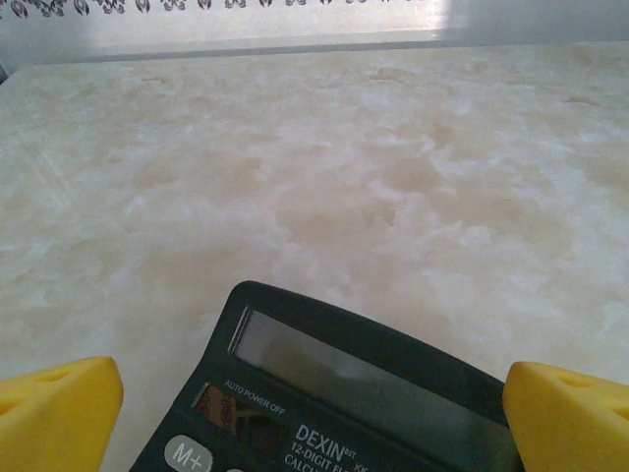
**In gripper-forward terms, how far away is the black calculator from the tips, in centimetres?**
3 centimeters.

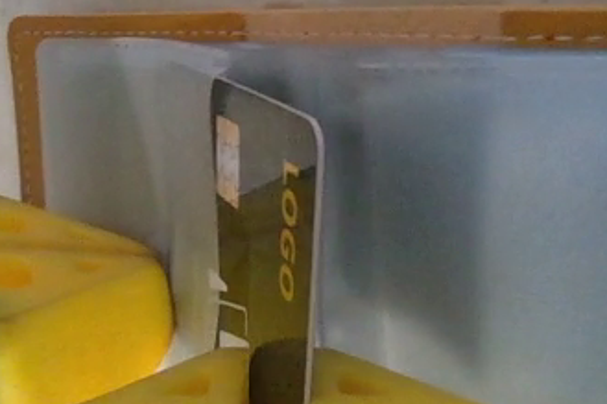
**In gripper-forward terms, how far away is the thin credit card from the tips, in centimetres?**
2 centimeters.

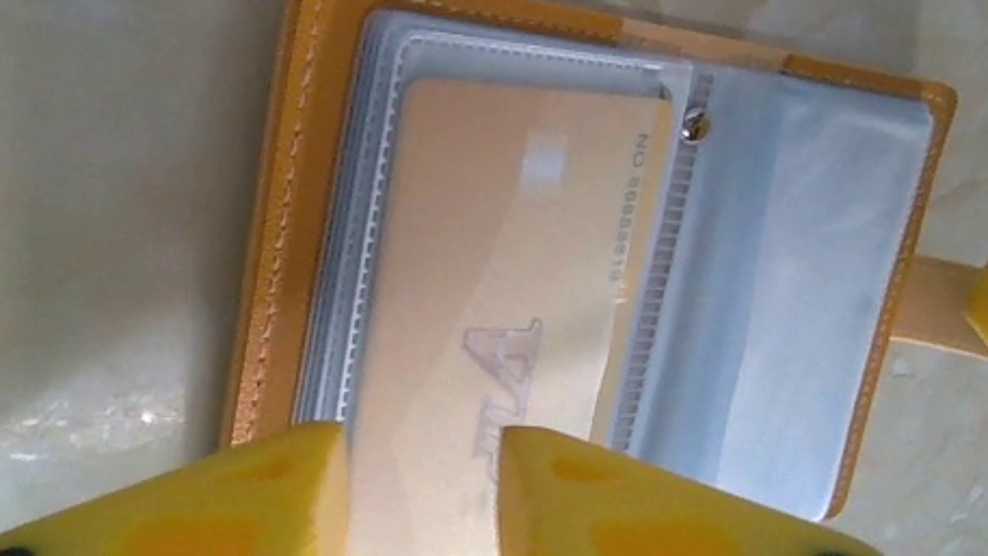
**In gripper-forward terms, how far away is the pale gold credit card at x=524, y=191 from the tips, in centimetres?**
4 centimeters.

